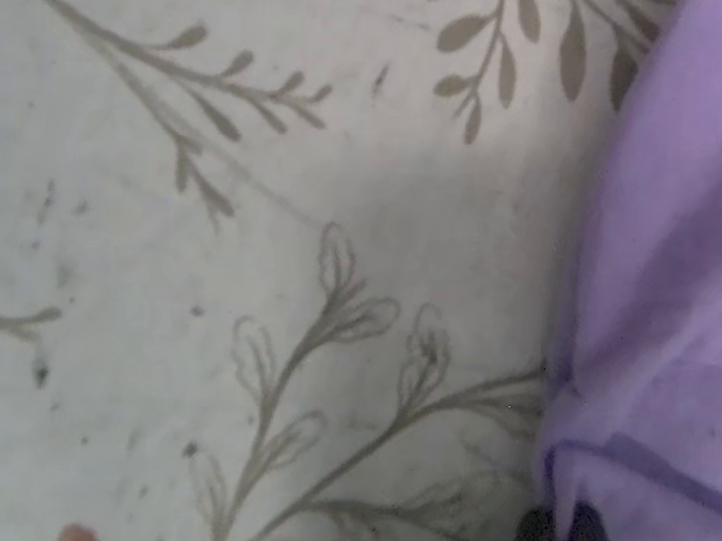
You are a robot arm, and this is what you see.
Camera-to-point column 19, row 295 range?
106 mm
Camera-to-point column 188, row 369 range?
105 mm
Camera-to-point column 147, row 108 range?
100 mm
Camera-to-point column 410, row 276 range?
99 mm
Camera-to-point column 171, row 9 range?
98 mm
